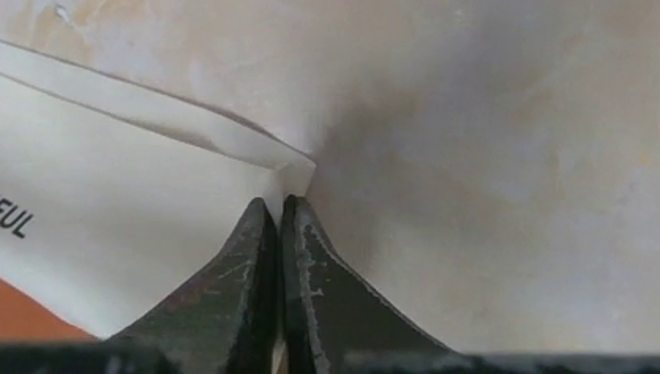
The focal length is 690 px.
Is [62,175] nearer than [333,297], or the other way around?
[333,297]

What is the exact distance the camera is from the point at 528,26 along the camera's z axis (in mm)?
127

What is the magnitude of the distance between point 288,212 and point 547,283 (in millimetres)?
56

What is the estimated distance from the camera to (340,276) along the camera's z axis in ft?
0.330

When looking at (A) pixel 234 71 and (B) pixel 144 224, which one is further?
(B) pixel 144 224

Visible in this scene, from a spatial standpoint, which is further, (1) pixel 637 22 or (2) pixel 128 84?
(2) pixel 128 84

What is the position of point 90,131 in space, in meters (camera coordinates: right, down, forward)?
(-0.063, -0.015, 0.177)

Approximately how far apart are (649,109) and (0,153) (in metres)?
0.166

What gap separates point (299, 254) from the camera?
109 mm

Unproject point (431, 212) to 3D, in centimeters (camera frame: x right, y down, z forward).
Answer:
(2.2, 0.5, 14.9)

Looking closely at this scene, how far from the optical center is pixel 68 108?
0.178 meters

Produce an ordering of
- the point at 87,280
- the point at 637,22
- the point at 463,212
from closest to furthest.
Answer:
the point at 637,22 < the point at 463,212 < the point at 87,280

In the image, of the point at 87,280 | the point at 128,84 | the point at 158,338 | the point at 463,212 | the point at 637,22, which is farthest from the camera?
the point at 87,280

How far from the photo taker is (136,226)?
180 mm

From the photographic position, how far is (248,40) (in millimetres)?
151

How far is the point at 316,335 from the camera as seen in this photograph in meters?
0.079

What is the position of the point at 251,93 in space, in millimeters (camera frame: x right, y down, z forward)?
(-18, -21, 155)

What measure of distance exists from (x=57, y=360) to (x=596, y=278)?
126 mm

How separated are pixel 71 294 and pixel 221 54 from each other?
85 mm

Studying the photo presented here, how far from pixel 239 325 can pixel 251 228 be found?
0.042 metres

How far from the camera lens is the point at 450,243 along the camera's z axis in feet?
0.492

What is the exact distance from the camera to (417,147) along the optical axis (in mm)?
144

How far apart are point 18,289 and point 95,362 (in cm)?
18.7
